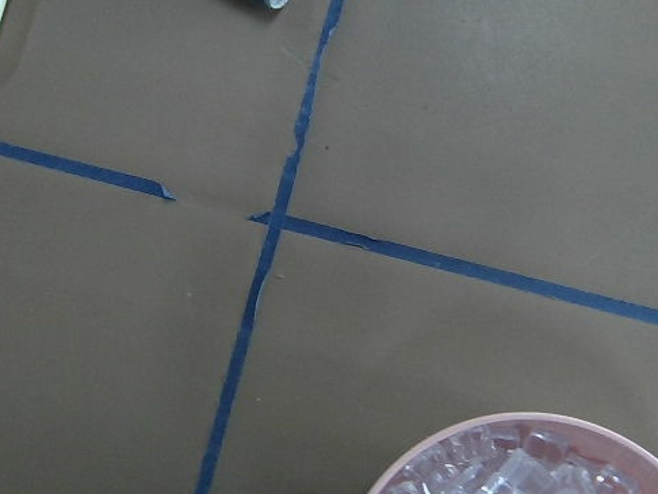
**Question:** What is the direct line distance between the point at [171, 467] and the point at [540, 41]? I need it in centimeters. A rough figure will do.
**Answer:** 39cm

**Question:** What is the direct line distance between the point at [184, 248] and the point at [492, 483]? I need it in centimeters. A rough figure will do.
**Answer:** 25cm

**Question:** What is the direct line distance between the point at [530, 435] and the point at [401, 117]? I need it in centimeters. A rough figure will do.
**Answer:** 22cm

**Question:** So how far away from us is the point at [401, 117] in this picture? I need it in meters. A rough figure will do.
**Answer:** 0.44m

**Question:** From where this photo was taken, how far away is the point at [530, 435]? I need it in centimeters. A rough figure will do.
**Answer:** 37cm

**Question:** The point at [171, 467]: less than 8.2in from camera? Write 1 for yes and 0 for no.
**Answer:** 0

